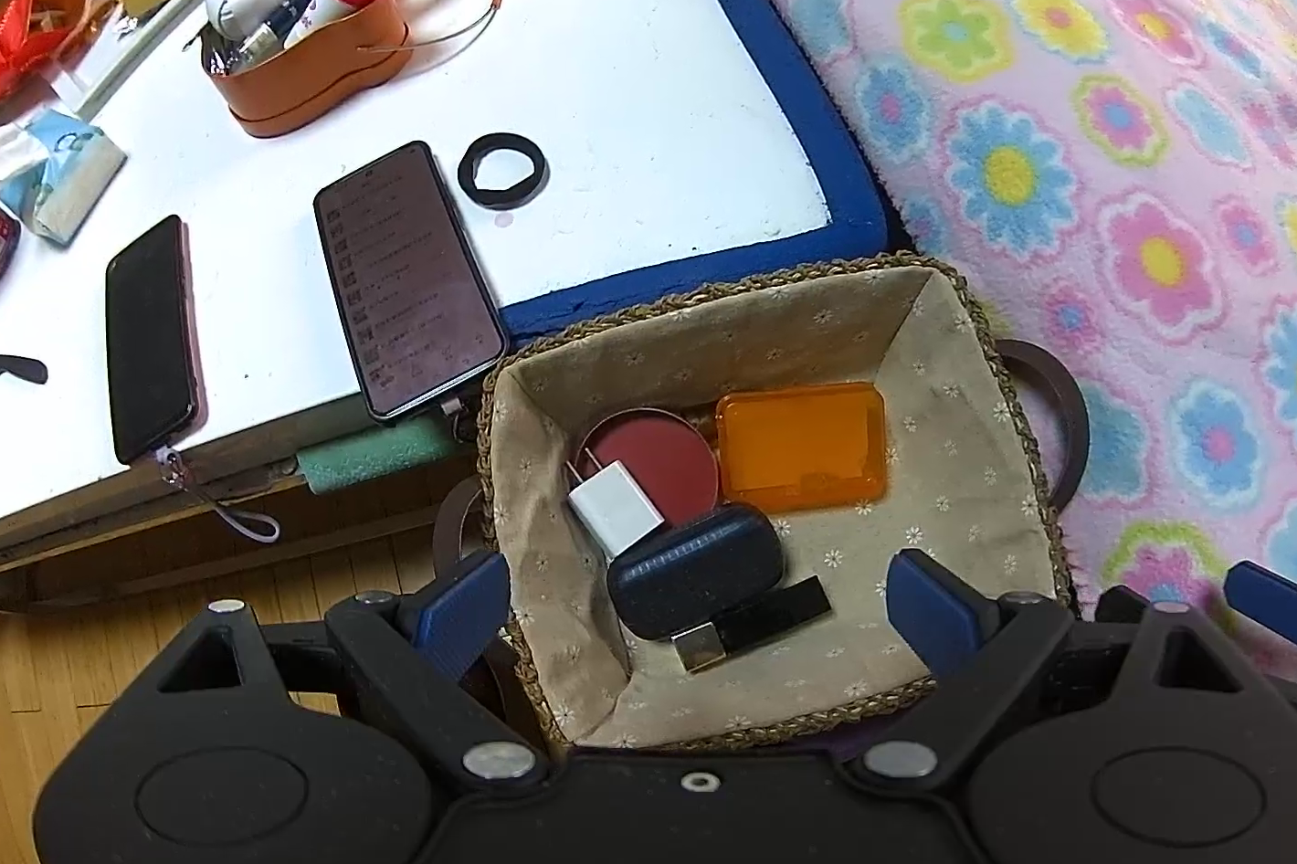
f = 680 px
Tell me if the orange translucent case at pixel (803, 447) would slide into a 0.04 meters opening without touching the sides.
no
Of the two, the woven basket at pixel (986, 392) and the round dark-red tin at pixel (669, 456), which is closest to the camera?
woven basket
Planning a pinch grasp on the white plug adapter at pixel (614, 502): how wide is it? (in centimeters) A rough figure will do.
3
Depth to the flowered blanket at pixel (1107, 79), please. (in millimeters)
279
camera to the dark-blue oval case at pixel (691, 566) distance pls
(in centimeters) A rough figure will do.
32
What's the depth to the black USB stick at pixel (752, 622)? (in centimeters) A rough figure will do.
33
